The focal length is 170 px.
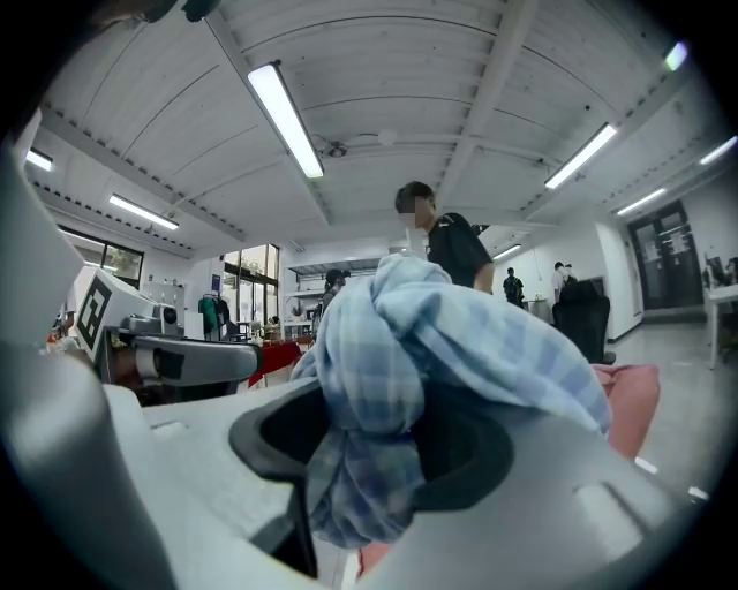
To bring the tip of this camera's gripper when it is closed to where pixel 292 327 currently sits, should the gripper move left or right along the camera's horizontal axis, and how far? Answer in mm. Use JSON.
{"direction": "left", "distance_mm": 1185}

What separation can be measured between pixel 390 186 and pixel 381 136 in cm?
117.9

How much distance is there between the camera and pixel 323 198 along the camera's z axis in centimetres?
258.3

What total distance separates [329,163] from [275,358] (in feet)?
7.955

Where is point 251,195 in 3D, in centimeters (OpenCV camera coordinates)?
(-175.3, -149.2, 211.2)

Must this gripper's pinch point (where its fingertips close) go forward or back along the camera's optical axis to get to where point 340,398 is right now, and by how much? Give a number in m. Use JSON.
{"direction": "back", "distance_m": 0.032}

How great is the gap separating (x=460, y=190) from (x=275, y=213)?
320.0 centimetres

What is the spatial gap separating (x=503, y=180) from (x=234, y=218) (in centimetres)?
463.3

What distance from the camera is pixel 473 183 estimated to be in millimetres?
2271

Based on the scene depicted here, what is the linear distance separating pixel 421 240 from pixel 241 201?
305.8 centimetres

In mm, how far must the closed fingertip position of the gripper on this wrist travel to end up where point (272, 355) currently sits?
1938

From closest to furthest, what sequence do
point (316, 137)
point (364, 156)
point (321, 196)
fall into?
point (316, 137) → point (364, 156) → point (321, 196)

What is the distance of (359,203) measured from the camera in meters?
2.804

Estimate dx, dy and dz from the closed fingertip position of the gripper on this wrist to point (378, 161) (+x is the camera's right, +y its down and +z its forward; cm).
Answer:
(13.0, -176.9, 182.1)

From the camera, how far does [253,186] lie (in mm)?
1947

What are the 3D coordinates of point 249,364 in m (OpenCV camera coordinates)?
(-0.089, 0.052, 0.110)

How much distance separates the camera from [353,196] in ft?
8.543

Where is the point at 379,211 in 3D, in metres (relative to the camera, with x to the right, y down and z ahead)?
(0.198, -1.542, 3.033)

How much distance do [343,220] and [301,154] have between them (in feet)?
5.815

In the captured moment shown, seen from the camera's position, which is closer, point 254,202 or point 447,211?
point 254,202

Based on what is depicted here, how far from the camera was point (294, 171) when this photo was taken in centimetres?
172.5

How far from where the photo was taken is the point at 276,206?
2.504 meters

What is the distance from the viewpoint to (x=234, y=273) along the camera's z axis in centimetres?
457.6

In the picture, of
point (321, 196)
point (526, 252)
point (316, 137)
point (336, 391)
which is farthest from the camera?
point (526, 252)

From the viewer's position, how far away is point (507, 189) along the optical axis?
7.453 feet

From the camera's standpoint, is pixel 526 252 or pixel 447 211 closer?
pixel 447 211

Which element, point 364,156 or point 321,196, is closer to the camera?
point 364,156
